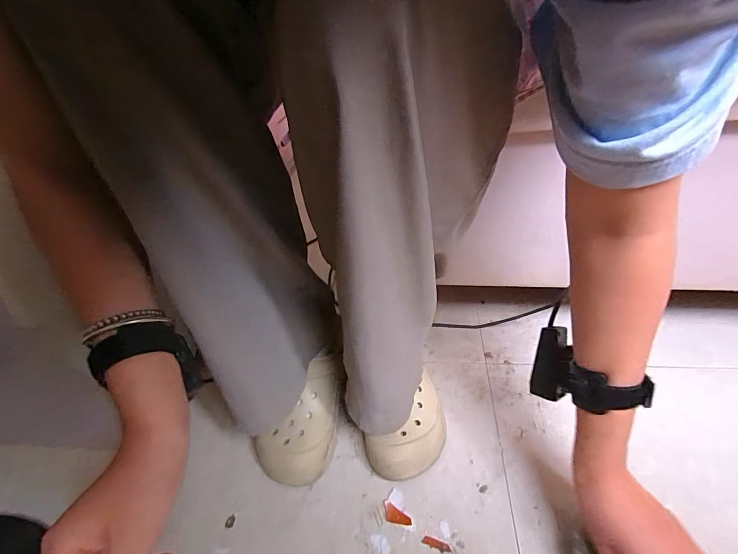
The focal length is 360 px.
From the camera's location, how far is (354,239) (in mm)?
230

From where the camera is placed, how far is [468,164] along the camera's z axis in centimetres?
23.3

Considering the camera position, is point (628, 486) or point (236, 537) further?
point (236, 537)

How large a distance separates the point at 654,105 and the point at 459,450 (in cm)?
40.2

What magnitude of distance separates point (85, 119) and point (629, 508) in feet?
1.578

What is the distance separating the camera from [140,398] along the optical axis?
24.9 cm

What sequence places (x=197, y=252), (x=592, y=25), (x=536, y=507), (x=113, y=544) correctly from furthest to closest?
(x=536, y=507) > (x=197, y=252) > (x=113, y=544) > (x=592, y=25)

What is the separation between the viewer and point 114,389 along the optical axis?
248 millimetres

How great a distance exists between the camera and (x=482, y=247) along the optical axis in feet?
1.685

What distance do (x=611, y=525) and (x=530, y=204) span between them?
337mm

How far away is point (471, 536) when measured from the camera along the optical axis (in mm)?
376

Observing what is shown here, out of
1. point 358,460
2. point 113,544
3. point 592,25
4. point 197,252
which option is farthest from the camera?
point 358,460

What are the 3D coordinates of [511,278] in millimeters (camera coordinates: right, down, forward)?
(198, 2, 502)

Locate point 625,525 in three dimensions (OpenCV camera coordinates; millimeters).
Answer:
(206, 199, 290)

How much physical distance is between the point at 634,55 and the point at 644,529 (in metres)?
0.335

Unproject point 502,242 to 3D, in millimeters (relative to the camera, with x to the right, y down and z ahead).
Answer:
(183, -48, 497)

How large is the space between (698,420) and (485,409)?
0.254 meters

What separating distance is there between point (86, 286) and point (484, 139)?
300 millimetres

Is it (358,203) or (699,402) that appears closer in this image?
(358,203)

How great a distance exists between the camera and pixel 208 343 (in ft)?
1.043

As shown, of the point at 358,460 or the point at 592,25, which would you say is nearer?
the point at 592,25

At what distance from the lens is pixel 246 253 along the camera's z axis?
13.26 inches

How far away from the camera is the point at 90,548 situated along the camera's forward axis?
207 millimetres
